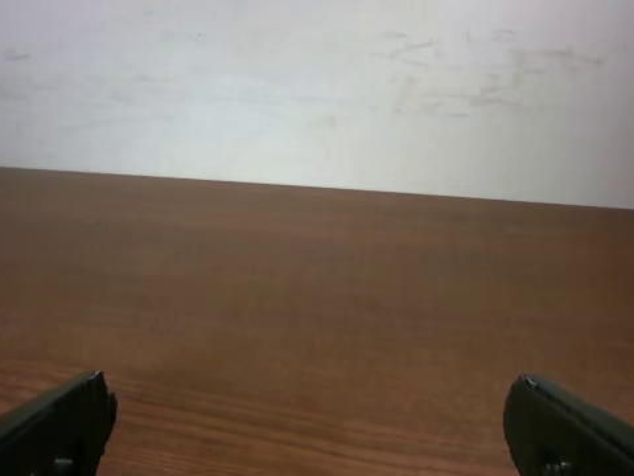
camera depth of the surface at (21, 298): 40 centimetres.
the surface at (595, 126) observed depth: 54 centimetres.
estimated 3D distance, the surface at (301, 168) to the surface at (200, 250): 22 centimetres.
distance from the surface at (550, 421) to the surface at (188, 213): 53 centimetres.
the surface at (550, 421) depth (from camera): 8 centimetres.
viewer distance to the surface at (200, 250): 48 centimetres.
